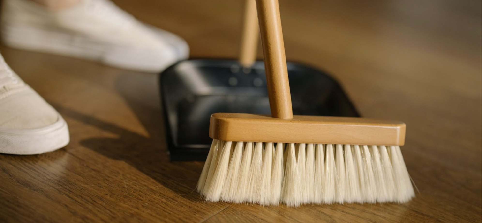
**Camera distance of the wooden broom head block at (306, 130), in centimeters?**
94.3

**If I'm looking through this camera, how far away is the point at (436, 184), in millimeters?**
1091

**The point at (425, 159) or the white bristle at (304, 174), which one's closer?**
white bristle at (304, 174)

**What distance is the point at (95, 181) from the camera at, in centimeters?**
98.9

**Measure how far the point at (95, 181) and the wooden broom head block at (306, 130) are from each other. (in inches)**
12.2

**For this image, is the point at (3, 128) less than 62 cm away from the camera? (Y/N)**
N

